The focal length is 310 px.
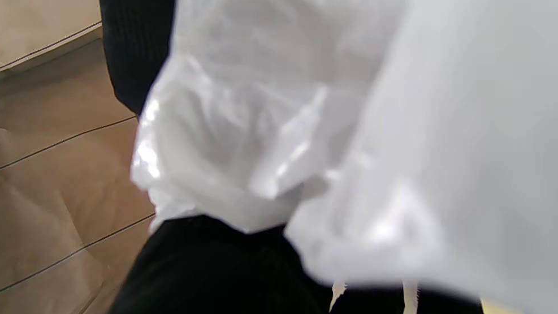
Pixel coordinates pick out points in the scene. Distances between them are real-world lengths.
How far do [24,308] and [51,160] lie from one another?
25.7 centimetres

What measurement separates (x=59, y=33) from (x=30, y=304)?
0.551 meters

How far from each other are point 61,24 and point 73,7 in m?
0.050

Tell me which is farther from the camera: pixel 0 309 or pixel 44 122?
pixel 44 122

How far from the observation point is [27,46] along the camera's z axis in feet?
2.161

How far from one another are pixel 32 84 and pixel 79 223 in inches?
13.68

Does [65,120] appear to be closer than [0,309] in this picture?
No

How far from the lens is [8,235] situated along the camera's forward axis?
52.7 cm

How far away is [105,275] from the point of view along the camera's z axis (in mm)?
508

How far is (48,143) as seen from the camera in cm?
60.5

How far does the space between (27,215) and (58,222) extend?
0.060 metres

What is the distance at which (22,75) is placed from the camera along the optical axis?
0.653 meters

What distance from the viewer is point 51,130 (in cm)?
61.6

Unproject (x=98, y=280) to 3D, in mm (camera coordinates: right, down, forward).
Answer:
(-294, 201, 504)

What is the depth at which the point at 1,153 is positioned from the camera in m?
0.587

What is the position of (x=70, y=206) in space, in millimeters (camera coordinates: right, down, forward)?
(-377, 90, 554)

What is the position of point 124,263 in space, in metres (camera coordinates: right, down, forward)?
(-0.258, 0.177, 0.518)

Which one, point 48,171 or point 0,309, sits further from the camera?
point 48,171

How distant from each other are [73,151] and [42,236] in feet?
0.540

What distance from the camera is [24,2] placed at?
2.227ft

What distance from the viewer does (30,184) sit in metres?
0.567
